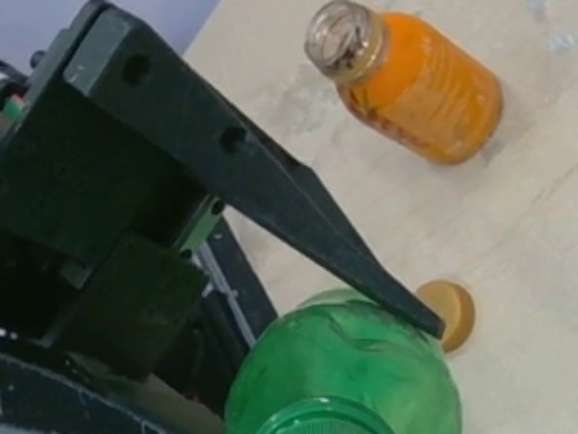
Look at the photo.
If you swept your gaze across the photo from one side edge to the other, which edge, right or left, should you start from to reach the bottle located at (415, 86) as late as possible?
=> left
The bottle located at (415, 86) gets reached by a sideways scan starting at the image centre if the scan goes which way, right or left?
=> right
